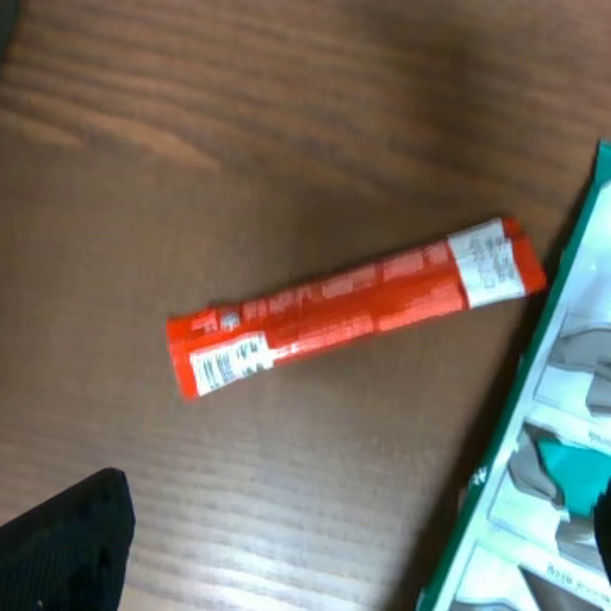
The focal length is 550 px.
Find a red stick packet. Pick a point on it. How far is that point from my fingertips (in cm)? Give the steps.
Where the fingertips would meet: at (354, 500), depth ≈ 9.5 cm
Red stick packet: at (476, 270), depth ≈ 22.8 cm
Ahead = object depth - fingertip depth = 22.8 - 9.5 = 13.3 cm
Right of the fingertips ≈ 4.9 cm
Down from the fingertips ≈ -4.8 cm
Total distance = √(ahead² + right² + down²) = √(13.3² + 4.9² + (-4.8)²) = 15.0 cm
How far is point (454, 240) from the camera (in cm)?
23.2
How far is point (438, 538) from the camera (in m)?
0.228
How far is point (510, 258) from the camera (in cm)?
23.0
